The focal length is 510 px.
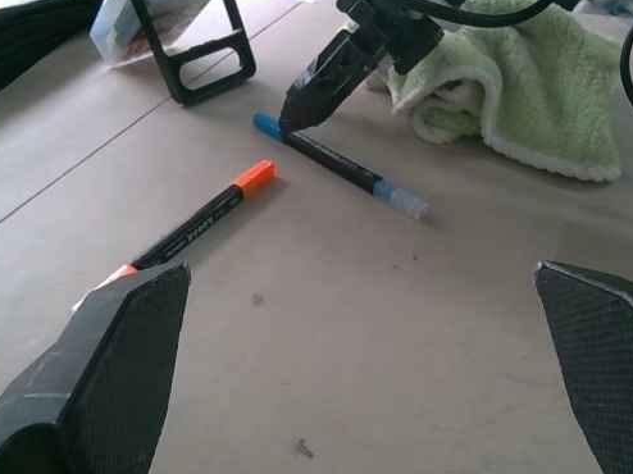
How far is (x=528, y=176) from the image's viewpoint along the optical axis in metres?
0.308

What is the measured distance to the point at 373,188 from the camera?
11.42 inches

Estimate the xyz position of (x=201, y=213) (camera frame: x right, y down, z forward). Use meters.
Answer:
(-0.061, -0.012, 0.268)

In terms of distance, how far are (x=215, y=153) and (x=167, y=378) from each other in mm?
259

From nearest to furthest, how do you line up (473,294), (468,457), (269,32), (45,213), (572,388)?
1. (572,388)
2. (468,457)
3. (473,294)
4. (45,213)
5. (269,32)

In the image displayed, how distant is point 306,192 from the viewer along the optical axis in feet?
0.970

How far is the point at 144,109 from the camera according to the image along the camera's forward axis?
37.3cm

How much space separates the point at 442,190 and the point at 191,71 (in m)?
0.235

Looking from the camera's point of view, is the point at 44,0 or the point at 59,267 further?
the point at 44,0

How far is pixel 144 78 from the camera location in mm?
410

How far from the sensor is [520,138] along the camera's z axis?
0.310 metres

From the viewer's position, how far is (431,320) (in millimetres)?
223

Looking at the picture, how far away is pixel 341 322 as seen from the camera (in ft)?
0.731

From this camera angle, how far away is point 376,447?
17.8 cm

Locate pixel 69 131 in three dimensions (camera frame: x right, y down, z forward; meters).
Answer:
(-0.171, -0.073, 0.348)

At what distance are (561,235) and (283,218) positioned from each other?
0.489 feet

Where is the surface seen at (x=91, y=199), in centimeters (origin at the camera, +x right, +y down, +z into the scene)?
(-13.0, -2.2, 29.1)

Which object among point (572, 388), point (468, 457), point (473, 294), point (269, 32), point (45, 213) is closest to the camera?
point (572, 388)

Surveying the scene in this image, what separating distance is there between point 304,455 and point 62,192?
0.215m

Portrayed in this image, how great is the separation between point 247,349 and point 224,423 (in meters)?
0.035

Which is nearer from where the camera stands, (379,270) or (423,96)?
(379,270)

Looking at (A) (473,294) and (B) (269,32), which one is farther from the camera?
(B) (269,32)

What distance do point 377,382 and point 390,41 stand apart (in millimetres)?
180
